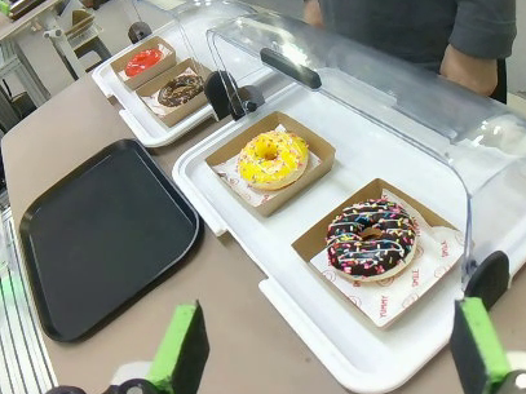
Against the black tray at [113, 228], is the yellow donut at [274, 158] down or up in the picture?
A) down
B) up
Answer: B
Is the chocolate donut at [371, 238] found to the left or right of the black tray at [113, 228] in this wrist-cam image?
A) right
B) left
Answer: A
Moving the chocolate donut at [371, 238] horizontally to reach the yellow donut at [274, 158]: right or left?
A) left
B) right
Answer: A
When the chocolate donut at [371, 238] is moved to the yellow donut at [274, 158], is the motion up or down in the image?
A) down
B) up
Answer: B
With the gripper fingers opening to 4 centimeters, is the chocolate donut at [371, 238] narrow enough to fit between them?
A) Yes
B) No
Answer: B
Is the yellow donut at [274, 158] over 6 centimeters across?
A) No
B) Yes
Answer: B
